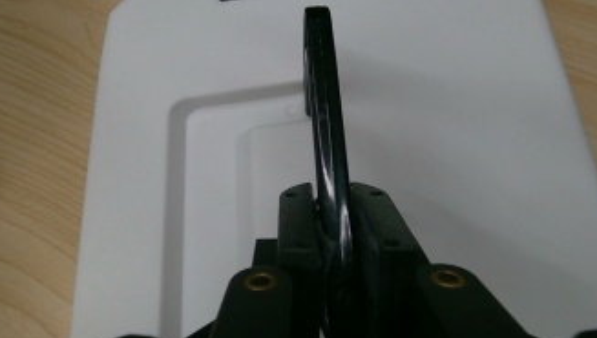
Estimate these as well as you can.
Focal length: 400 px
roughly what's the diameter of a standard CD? About 12 cm
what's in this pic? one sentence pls A black two-finger gripper is holding a thin, glossy black object over a white surface with a recessed outline.
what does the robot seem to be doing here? It seems to be holding or moving a thin black object over a white panel.
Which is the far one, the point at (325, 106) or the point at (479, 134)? point at (479, 134)
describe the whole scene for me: Two black gripper fingers with brass-coloured fittings come in from the bottom and pinch a slim, shiny black item seen edge-on. Beneath it is a white panel with a rounded recess on the left. Light wood-grain surface shows at both sides.
